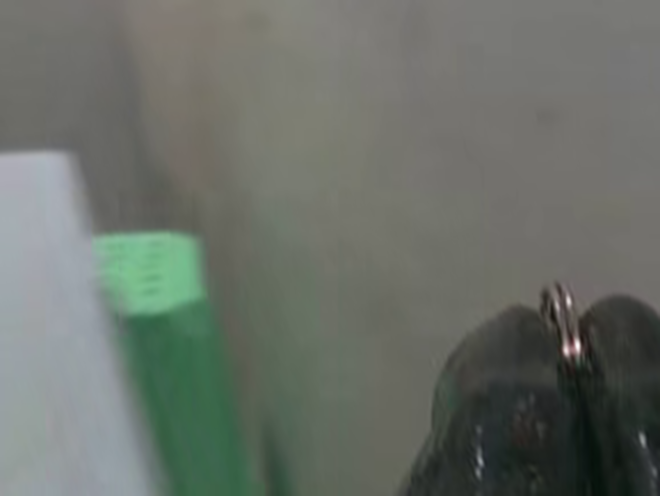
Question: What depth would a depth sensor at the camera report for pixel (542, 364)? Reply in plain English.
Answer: Roughly 7.9 cm from the viewpoint.

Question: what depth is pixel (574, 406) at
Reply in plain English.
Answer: It's about 7.5 cm away.

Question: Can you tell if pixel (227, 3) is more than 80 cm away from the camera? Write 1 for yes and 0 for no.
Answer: 1

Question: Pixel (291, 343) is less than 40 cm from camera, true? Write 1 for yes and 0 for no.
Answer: 0

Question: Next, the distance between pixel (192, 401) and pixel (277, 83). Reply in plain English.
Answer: Straight line: 30.6 cm.

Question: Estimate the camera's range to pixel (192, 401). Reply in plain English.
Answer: I'd say 87.0 cm.

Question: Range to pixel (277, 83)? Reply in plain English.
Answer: It's 90.5 cm away.

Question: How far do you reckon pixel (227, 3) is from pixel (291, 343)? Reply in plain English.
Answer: About 35.2 cm, straight-line.

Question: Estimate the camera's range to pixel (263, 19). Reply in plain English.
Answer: Estimated at 91.3 cm.

